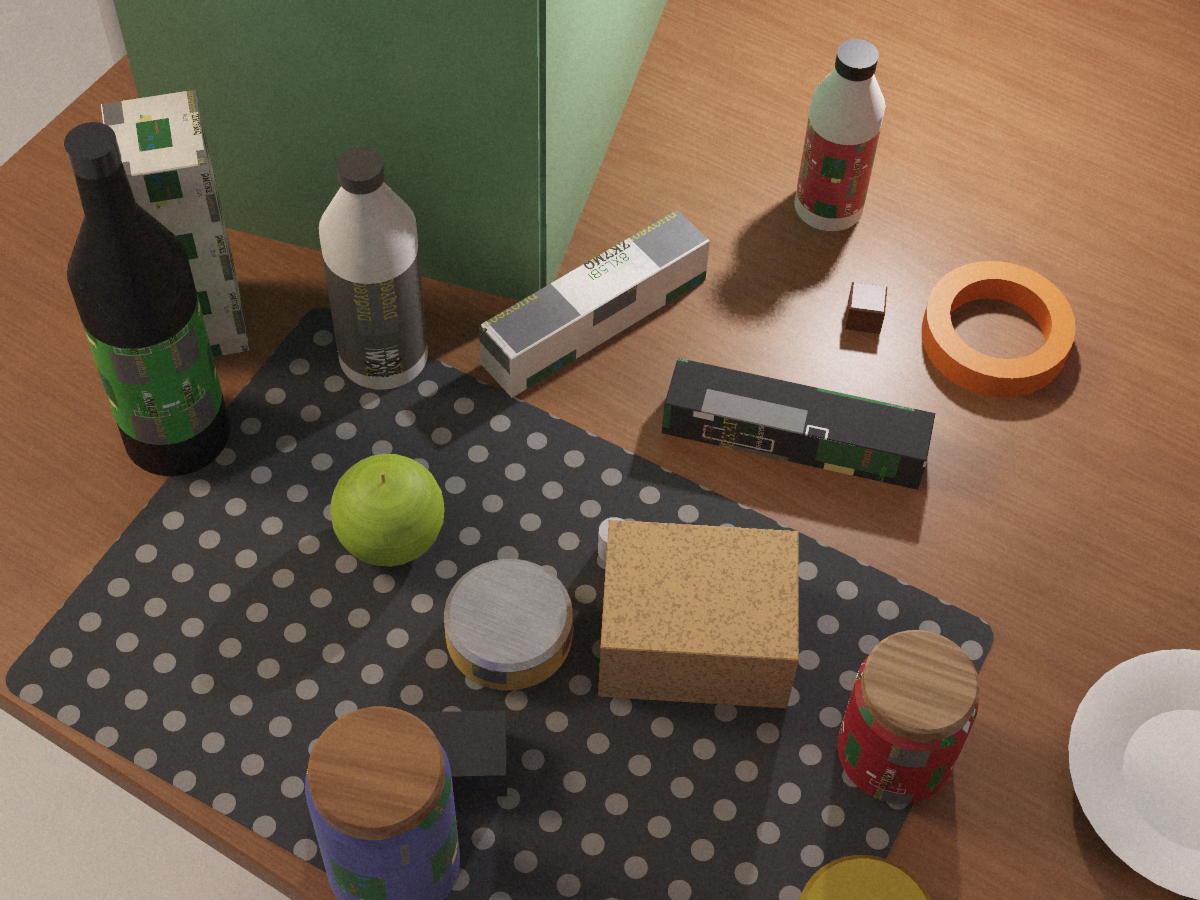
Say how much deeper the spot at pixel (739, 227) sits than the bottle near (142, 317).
roughly 29.1 cm
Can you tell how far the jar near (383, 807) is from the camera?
roughly 100.5 cm
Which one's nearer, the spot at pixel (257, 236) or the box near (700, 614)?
the box near (700, 614)
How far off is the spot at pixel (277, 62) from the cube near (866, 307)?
roughly 46.3 cm
